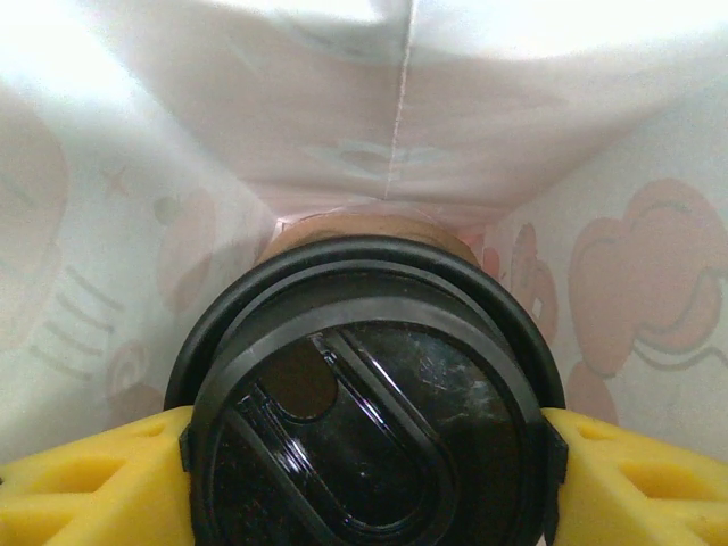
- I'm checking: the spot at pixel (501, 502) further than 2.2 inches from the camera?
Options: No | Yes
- Yes
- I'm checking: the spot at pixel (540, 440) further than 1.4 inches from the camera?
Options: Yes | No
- Yes
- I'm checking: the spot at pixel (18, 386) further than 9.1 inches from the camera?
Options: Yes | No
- No
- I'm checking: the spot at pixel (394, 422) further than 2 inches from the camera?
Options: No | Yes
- Yes
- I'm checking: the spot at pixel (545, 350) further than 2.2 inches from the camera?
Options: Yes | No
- Yes
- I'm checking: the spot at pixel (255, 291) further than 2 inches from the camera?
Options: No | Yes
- Yes
